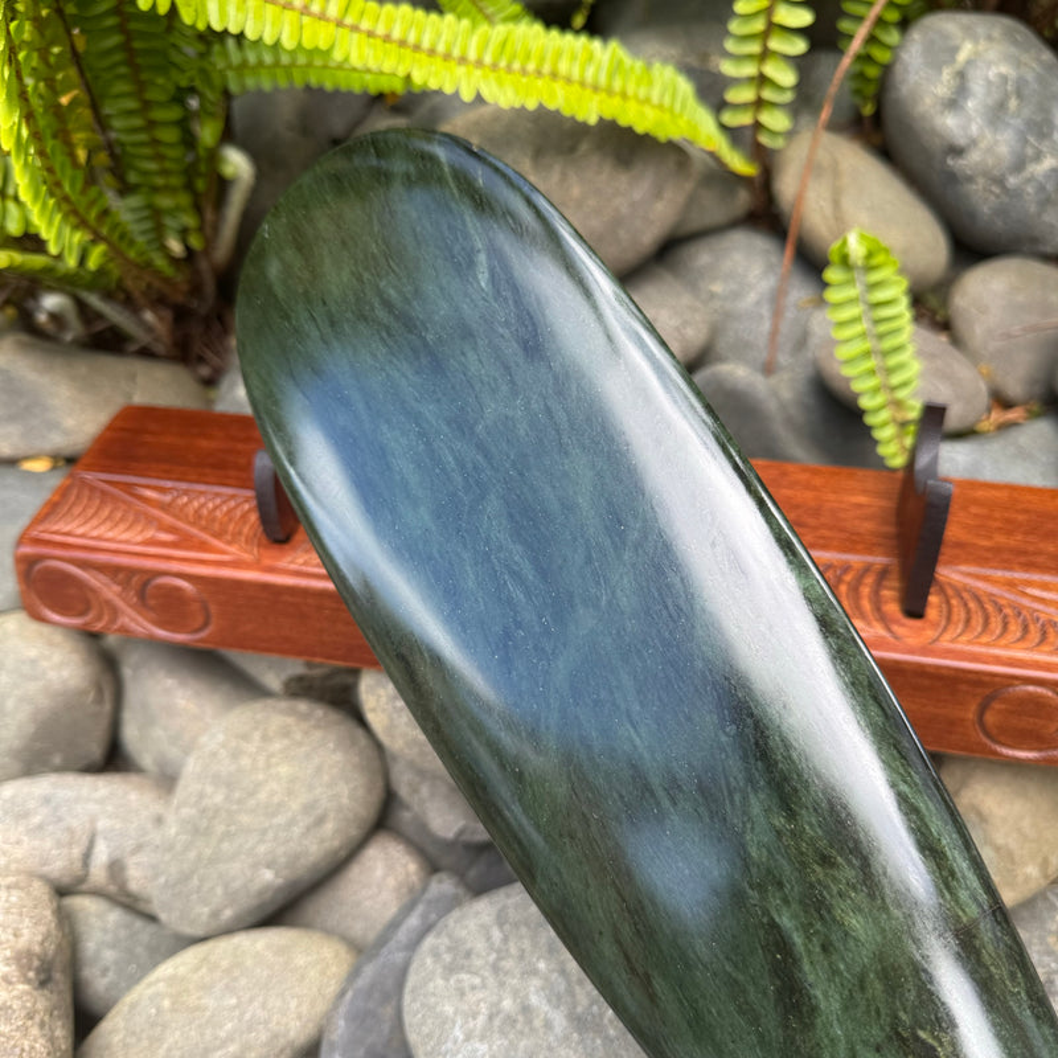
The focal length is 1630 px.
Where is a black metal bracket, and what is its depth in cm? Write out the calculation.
Pixel: (923, 515)
Edge pixels: (913, 615), (931, 404)
Size in the image = sqrt((931 - 913)^2 + (615 - 404)^2) = 212 px
Real size: about 6.9 cm
Distance from the camera = focal length * real size / size in the image = 1630 * 6.9 / 212 = 53.1 cm
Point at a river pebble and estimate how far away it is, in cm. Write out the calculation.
Pixel: (265, 812)
Edge pixels: (164, 921), (352, 720)
Size in the image = sqrt((352 - 164)^2 + (921 - 720)^2) = 275 px
Real size: about 9.6 cm
Distance from the camera = focal length * real size / size in the image = 1630 * 9.6 / 275 = 56.9 cm
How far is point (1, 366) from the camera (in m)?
0.664
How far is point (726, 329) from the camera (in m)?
0.720
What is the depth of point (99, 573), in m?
0.581
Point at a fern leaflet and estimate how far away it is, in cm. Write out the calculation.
Pixel: (876, 340)
Edge pixels: (854, 229), (902, 464)
Size in the image = sqrt((902 - 854)^2 + (464 - 229)^2) = 240 px
Real size: about 9.2 cm
Distance from the camera = focal length * real size / size in the image = 1630 * 9.2 / 240 = 62.5 cm
